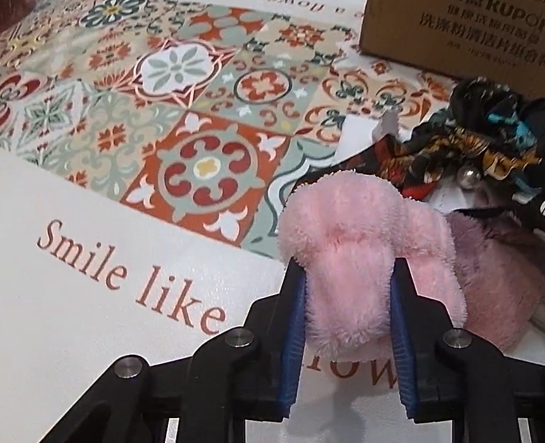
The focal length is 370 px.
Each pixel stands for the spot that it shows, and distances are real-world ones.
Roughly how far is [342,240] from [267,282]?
0.111m

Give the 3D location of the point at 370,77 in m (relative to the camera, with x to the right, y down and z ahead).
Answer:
(0.087, -0.130, 0.313)

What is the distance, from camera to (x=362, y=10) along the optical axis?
0.396 meters

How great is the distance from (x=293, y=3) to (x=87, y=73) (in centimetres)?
25.8

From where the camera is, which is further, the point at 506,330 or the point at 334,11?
the point at 334,11

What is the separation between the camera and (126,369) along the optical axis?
0.239ft

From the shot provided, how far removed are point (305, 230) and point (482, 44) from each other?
28.7cm

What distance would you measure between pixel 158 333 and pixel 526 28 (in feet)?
1.185

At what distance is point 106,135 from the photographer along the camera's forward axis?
27.6 cm

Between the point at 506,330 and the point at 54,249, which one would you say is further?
the point at 54,249

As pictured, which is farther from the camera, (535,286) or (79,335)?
(79,335)

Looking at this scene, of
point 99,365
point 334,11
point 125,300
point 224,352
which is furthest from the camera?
point 334,11

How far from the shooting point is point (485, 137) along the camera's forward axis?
20.4 cm

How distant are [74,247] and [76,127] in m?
0.121

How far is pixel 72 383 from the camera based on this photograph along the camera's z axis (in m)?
0.175

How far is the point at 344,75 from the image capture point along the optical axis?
0.313 m

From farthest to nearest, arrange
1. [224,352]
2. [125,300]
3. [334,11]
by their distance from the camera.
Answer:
1. [334,11]
2. [125,300]
3. [224,352]

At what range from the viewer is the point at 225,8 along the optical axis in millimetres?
396

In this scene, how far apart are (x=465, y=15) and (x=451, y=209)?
0.181 metres

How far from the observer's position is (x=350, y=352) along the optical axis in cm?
10.7

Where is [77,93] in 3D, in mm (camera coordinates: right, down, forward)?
(-195, -113, 311)

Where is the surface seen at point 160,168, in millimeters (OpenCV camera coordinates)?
(-80, -35, 257)

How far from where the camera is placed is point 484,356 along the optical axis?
0.212 ft
